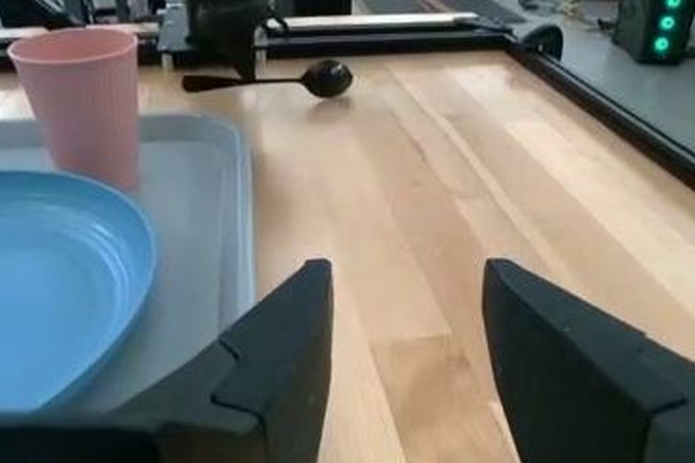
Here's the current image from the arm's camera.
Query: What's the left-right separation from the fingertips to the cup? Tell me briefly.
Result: I'd say 7.3 in to the left.
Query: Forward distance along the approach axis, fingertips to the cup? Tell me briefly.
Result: Roughly 11.2 in ahead of the tips.
